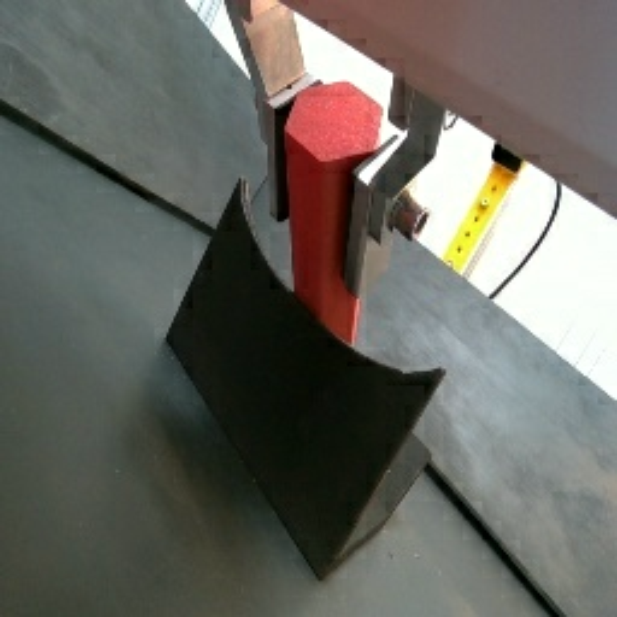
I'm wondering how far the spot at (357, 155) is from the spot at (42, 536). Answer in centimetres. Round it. approx. 11 cm
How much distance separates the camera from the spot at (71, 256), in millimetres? approx. 196 mm
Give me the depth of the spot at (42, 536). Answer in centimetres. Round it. approx. 9 cm
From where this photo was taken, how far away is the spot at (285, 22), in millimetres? approx. 119 mm
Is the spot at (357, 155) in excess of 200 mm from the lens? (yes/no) no
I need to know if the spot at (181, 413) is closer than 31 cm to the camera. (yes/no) yes
